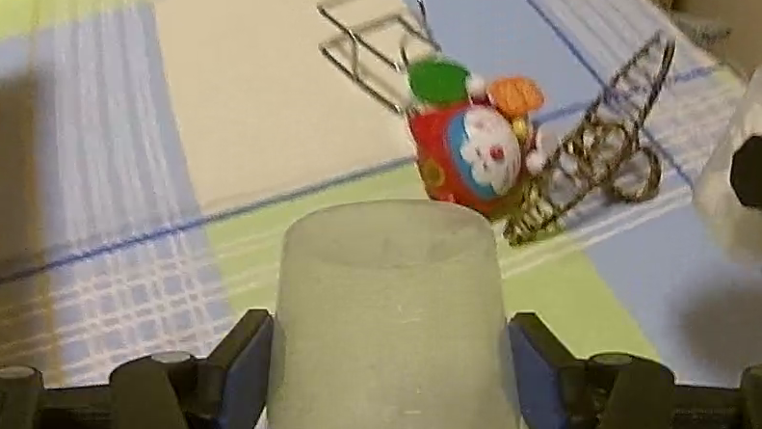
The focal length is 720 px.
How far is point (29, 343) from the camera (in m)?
0.257
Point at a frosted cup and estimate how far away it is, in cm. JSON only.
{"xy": [394, 415], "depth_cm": 10.8}
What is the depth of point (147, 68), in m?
0.373
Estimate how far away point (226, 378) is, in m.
0.105
